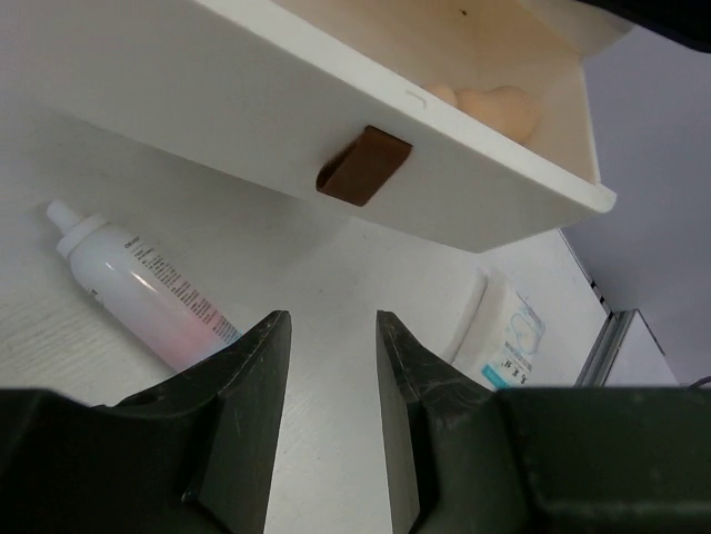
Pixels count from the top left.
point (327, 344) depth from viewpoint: 36.5 centimetres
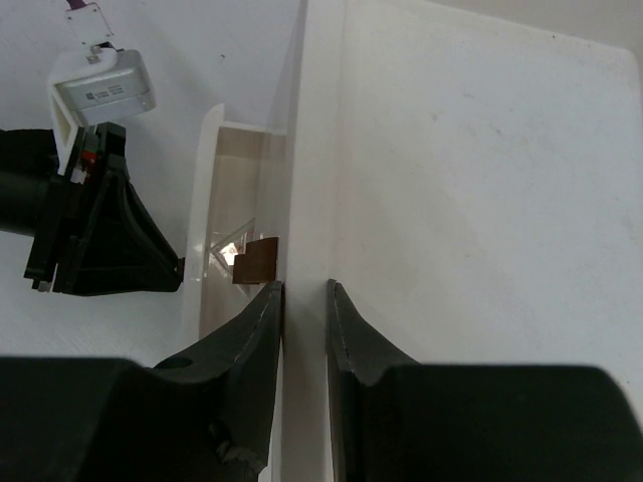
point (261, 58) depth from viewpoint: 40.1 centimetres
